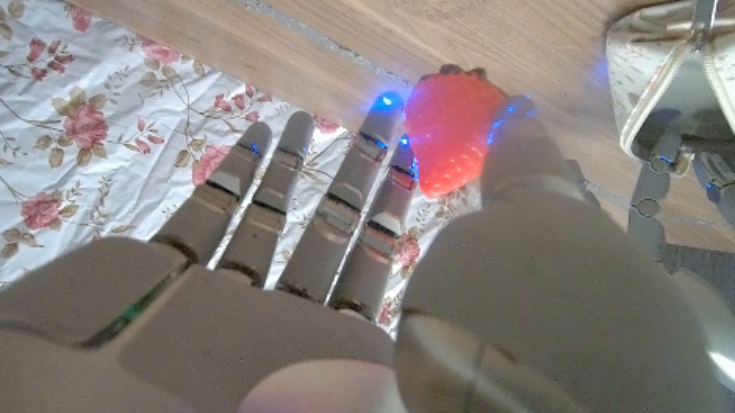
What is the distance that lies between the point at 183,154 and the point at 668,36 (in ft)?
1.790

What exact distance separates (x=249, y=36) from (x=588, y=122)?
361mm

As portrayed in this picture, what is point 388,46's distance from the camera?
0.326 metres

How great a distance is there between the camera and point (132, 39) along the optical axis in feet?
1.560

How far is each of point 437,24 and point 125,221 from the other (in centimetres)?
49.1

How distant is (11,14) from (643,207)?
73.1 centimetres

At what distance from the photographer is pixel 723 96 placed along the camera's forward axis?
0.689ft

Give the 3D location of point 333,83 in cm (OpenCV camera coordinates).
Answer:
(-4.6, -14.5, 44.6)

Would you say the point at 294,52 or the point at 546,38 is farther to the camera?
the point at 294,52

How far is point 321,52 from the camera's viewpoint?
0.374 metres

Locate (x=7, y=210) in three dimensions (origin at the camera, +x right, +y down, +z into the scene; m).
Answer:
(-0.495, 0.005, 0.422)

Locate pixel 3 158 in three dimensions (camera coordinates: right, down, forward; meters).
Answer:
(-0.492, -0.060, 0.416)

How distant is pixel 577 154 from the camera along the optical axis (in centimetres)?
45.7

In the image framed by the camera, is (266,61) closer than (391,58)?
No

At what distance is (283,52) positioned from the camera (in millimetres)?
399

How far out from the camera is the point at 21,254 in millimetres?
433

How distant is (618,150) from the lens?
16.38 inches

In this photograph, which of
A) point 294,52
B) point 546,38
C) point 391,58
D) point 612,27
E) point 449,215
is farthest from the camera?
point 449,215

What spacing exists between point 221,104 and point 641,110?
1.688 ft

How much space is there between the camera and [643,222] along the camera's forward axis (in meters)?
0.303

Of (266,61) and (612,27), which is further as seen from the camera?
(266,61)

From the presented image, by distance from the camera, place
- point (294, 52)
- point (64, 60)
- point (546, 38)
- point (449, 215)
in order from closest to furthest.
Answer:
point (546, 38) < point (294, 52) < point (64, 60) < point (449, 215)

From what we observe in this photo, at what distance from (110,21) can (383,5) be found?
43.3cm
